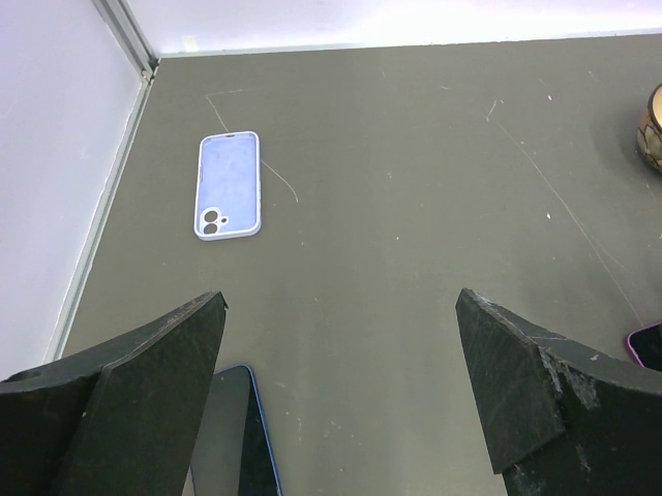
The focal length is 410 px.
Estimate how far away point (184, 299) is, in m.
0.431
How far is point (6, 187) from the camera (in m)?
0.405
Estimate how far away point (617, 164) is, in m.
0.468
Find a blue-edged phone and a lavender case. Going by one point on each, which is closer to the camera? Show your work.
Blue-edged phone: at (243, 434), depth ~ 35.6 cm
Lavender case: at (228, 186), depth ~ 49.3 cm
Compare the depths: 35.6 < 49.3
Closer: blue-edged phone
